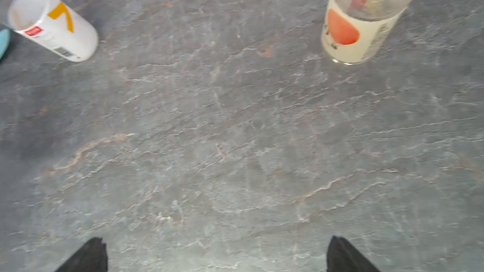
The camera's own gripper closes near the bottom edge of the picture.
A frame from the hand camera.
Question: What up/down adjustment of the end effector, in its own frame, centers it on the orange-label bottle at (362, 11) in cm? Tell me briefly.
Answer: Estimate: 5.9 cm up.

Question: How far does the hand need to go straight ahead to be even with the orange-label bottle at (362, 11) in cm? Tell me briefly.
Answer: 16.1 cm forward.

Question: Is the orange-label bottle at (362, 11) leftward or rightward of the gripper? Tell me briefly.
Answer: Right, no doubt.

